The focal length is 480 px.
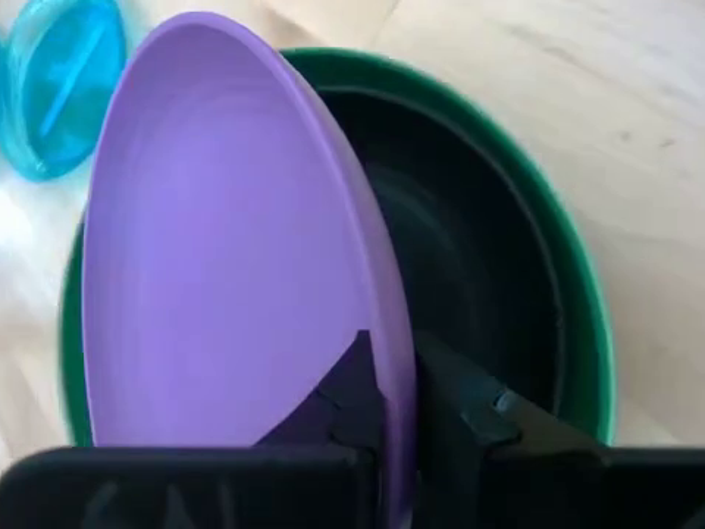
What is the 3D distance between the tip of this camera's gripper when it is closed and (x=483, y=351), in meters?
0.063

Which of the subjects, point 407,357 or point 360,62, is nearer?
point 407,357

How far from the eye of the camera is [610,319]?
0.619ft

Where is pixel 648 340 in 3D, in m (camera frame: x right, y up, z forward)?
(0.113, -0.029, 0.182)

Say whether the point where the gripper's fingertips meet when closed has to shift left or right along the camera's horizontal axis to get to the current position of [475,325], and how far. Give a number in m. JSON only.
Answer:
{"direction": "right", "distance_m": 0.033}

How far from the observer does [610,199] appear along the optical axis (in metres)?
0.192

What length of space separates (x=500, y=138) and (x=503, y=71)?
76 millimetres

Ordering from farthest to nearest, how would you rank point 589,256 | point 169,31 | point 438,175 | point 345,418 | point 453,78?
point 453,78
point 589,256
point 438,175
point 169,31
point 345,418

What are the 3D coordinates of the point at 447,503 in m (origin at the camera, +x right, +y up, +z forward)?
(0.015, -0.037, 0.074)

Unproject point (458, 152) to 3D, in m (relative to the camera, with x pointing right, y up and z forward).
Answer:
(0.037, 0.039, 0.166)

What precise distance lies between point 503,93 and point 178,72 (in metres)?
0.140

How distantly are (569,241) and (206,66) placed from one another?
0.124 metres

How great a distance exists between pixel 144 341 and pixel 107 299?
0.088 ft

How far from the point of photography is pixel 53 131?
0.365m

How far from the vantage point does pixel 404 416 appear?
78 mm

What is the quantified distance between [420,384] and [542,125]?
0.161 m

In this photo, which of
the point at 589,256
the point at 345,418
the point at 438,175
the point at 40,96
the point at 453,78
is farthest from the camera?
the point at 40,96

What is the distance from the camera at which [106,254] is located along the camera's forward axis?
0.684ft

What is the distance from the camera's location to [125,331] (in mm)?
212

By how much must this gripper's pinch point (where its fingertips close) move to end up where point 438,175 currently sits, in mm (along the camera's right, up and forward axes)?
(22, 51, 62)

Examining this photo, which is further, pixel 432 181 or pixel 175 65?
pixel 432 181

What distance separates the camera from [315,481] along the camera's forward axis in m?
0.035

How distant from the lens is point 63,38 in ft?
1.200

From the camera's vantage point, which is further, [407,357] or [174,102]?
[174,102]

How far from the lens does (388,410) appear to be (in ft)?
0.251

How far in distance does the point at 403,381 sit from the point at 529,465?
3.2cm

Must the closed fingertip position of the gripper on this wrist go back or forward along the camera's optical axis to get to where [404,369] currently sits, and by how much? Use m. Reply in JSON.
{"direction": "back", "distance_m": 0.029}
